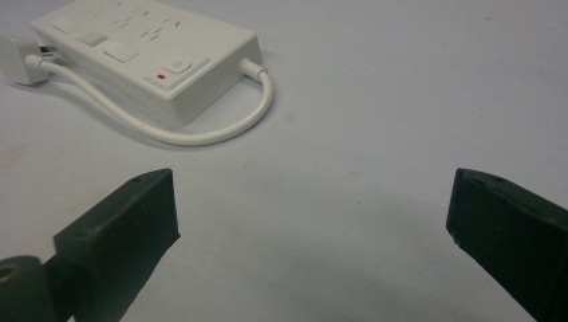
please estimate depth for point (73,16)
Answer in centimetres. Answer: I'd estimate 26.8cm.
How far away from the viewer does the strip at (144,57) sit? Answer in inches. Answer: It's roughly 8.2in from the lens.
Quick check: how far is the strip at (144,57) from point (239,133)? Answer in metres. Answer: 0.097m or so.
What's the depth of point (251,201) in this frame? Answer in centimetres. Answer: About 15.0cm from the camera.
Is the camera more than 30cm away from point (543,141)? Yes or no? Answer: no
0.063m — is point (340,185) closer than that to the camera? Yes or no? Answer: no
